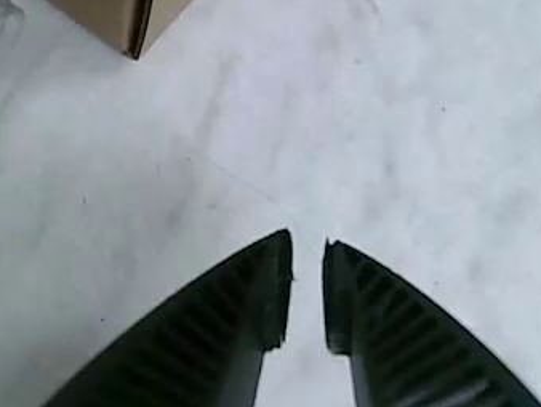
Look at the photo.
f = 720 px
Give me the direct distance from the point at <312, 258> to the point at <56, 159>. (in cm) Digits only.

6.2

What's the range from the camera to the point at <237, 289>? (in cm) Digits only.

12.5

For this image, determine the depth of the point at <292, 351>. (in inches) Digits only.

6.6

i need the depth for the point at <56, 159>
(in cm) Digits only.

16.6

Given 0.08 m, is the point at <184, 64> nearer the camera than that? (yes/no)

No

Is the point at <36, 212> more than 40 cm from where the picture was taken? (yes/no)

No

